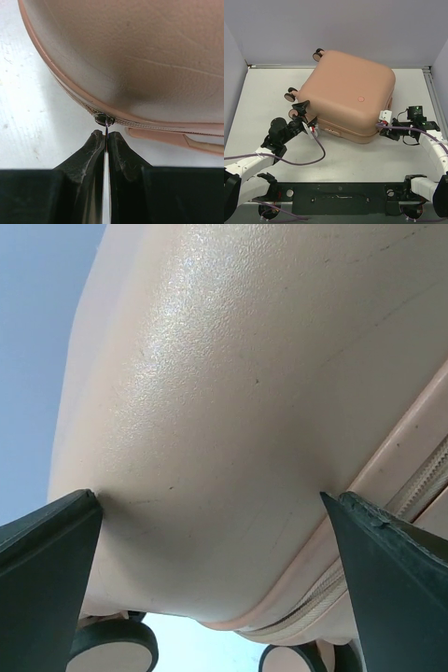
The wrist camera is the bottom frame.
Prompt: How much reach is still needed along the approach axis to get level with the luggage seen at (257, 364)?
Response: It's 11 mm.

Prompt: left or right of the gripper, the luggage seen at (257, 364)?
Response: I'm going with right.

